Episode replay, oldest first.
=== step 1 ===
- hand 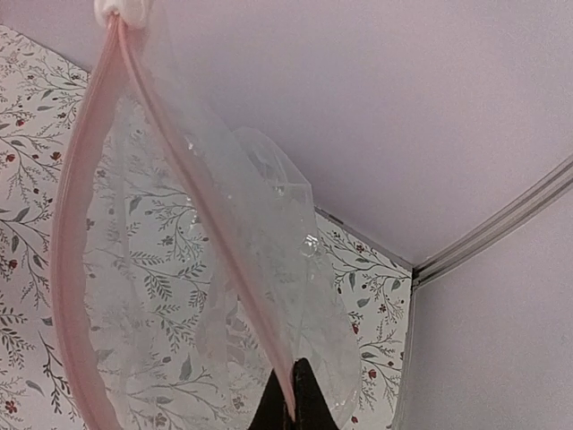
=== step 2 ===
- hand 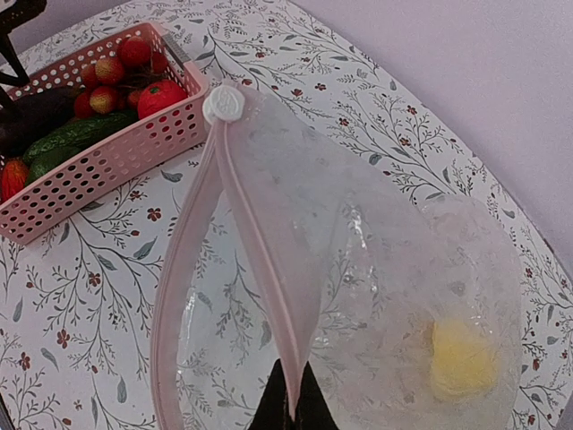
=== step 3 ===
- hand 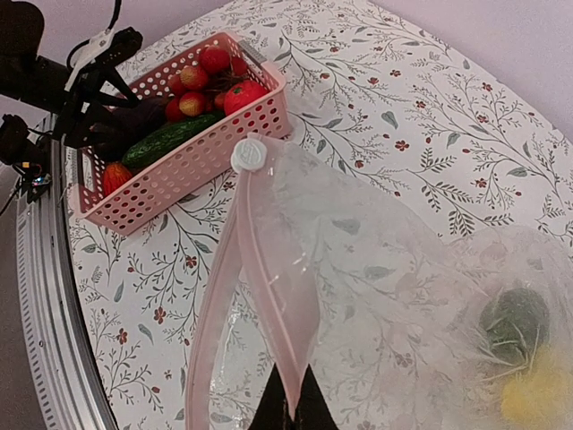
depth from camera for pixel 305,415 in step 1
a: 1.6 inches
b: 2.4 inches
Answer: b
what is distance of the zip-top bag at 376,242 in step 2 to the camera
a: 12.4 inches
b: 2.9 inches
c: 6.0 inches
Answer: a
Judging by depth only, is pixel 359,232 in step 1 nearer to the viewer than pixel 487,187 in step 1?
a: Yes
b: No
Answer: b
